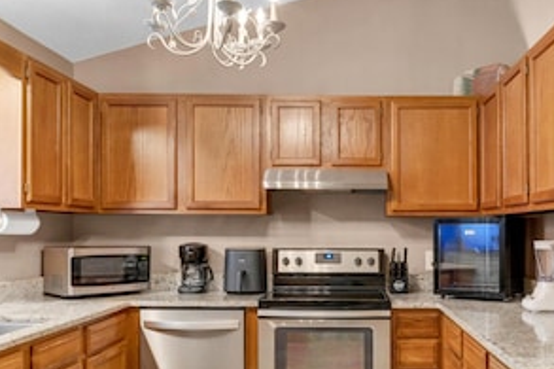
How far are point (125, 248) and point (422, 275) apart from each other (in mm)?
2022

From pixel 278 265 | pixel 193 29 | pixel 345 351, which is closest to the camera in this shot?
pixel 345 351

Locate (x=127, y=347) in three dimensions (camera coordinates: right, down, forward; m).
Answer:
(-0.86, 0.98, 2.93)

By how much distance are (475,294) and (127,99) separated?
258 cm

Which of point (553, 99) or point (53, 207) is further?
point (53, 207)

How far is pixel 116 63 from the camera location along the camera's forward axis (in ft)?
12.6

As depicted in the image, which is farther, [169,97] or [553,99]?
[169,97]

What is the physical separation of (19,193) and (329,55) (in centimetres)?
217

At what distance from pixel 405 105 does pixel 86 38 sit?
219 cm

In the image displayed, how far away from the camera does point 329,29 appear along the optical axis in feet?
12.0

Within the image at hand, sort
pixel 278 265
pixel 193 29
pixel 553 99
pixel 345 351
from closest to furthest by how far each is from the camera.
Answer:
pixel 553 99 → pixel 345 351 → pixel 278 265 → pixel 193 29

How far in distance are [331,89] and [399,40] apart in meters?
0.61

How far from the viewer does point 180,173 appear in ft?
11.2

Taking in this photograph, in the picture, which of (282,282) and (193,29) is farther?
(193,29)

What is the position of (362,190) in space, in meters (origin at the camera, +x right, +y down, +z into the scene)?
(0.59, 0.05, 3.23)

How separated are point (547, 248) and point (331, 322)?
50.8 inches

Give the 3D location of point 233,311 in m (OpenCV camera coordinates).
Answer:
(-0.24, 0.77, 2.88)

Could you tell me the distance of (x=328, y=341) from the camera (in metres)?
2.73

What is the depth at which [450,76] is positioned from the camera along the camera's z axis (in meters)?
3.48

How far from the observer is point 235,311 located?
2.88m

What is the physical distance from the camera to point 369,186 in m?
3.10

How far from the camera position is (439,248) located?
3039mm

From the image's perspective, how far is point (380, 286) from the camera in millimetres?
3080
